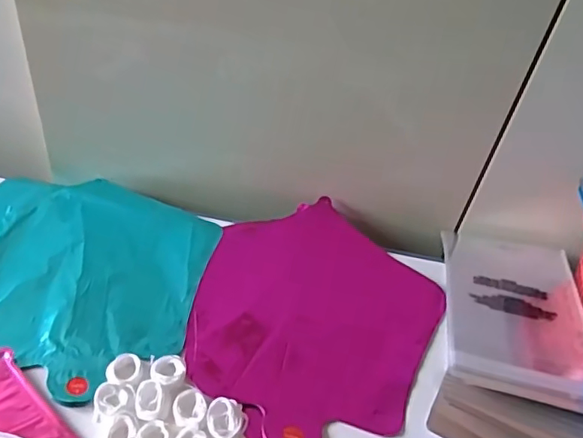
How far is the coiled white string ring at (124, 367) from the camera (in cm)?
41.4
